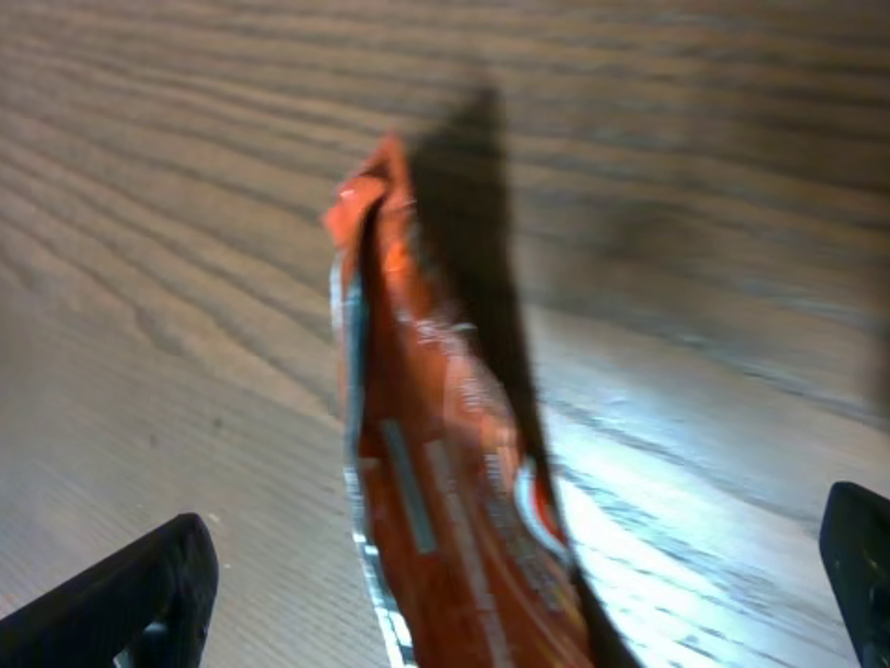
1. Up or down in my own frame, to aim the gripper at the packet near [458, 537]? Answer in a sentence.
Move the gripper down.
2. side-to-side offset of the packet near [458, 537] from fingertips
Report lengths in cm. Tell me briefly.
1.0 centimetres to the left, approximately.
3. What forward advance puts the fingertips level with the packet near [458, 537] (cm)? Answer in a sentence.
The packet near [458, 537] is 3.5 centimetres ahead.
